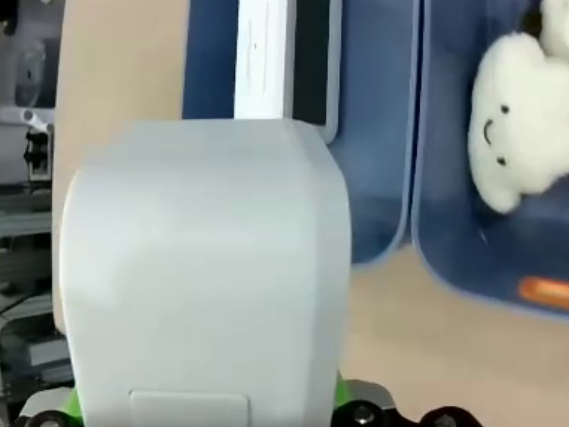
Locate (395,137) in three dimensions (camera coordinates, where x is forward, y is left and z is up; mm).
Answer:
(389, -82, 55)

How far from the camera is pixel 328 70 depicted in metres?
0.39

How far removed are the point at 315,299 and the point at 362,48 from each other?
35.2 cm

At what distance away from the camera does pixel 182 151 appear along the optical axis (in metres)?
0.09

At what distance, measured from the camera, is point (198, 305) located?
8.1 cm

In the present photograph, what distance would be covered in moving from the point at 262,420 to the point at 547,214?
293 mm

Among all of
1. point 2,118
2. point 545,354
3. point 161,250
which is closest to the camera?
point 161,250

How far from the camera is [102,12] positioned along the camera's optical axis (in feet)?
2.09

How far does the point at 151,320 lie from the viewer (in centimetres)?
8.1

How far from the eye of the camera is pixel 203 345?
0.272 feet

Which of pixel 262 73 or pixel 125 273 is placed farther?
pixel 262 73

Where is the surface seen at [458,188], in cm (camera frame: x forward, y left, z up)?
(32.0, -10.7, 1.5)

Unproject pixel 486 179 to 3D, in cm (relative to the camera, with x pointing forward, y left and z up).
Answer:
(31.1, -12.2, 2.0)

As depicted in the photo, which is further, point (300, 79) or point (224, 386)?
point (300, 79)

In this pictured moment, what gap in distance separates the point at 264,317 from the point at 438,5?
255mm

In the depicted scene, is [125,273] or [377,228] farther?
[377,228]

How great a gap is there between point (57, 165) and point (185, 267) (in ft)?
2.38

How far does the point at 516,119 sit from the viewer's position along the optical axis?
27.6 cm

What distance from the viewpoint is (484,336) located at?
36.0 centimetres

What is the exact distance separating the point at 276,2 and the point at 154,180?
0.30 metres

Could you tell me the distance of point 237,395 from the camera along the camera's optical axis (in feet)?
0.28

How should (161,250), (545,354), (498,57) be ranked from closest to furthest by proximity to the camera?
(161,250) < (498,57) < (545,354)
